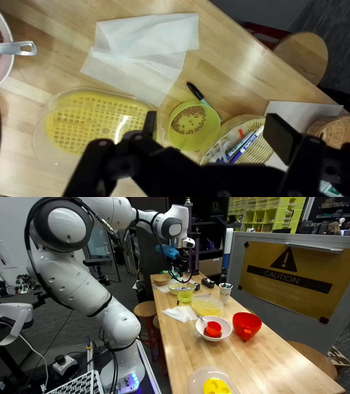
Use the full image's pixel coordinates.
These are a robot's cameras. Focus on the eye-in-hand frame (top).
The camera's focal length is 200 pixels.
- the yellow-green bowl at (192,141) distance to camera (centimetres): 55.4
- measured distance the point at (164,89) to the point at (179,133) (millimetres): 134
